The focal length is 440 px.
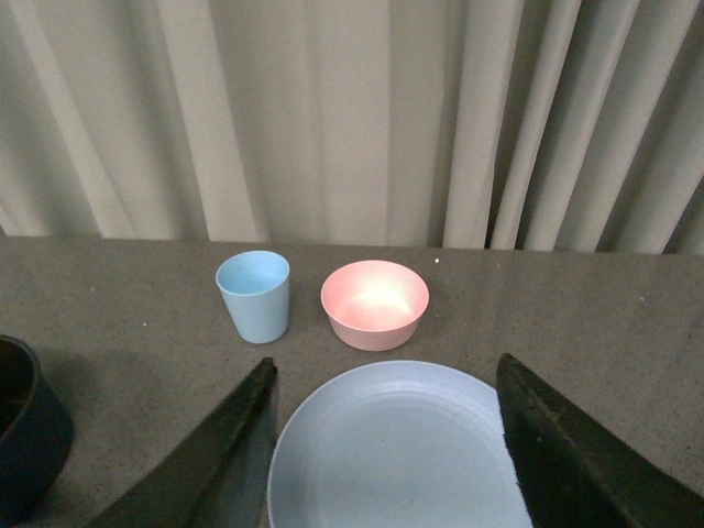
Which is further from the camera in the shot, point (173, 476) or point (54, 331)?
point (54, 331)

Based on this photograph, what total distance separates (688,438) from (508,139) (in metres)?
0.37

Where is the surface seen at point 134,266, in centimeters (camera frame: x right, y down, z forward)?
(-31.2, -0.4, 62.6)

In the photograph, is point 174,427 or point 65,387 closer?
point 174,427

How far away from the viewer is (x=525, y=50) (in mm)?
488

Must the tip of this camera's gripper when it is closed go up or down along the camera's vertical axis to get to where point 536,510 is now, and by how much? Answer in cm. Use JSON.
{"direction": "down", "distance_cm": 2.4}

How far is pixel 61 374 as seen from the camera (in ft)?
1.53

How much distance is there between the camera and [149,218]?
66.3cm

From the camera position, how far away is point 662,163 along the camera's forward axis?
22.46 inches

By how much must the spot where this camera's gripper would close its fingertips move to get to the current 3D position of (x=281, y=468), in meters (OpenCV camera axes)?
(-0.064, 0.136, 0.246)

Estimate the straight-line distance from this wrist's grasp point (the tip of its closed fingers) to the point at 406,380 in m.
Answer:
0.34

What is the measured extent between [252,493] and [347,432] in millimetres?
329

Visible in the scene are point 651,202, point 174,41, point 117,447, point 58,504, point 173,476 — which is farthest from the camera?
point 651,202

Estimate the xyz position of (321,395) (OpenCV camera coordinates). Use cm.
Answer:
(-2.8, 11.6, 40.1)

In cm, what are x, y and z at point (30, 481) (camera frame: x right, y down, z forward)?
(-25.3, 16.7, 34.1)

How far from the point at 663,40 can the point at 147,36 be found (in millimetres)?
583

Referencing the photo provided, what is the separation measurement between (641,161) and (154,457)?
0.67 m

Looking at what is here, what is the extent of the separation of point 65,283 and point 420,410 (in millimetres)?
508

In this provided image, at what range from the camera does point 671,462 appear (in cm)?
37.5

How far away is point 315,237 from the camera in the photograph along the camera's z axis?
682mm

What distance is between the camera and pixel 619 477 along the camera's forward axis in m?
0.06

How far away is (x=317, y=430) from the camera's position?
384mm

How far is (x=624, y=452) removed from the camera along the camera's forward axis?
68mm

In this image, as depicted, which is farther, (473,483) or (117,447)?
(117,447)

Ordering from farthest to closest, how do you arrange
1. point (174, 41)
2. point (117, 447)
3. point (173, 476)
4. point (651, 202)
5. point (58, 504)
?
point (651, 202)
point (174, 41)
point (117, 447)
point (58, 504)
point (173, 476)

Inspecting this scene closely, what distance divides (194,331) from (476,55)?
1.474 ft

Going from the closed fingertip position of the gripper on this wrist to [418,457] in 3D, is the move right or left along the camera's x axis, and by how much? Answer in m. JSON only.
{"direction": "right", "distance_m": 0.049}
